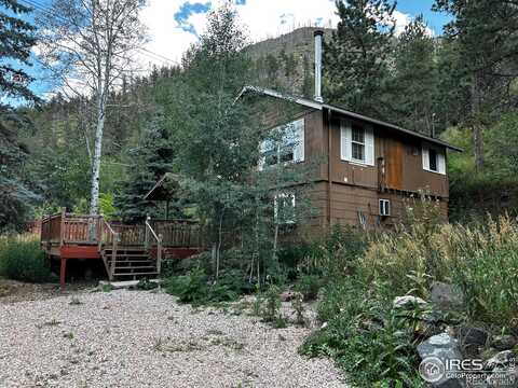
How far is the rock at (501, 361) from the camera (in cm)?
340.2
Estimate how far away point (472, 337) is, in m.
3.752
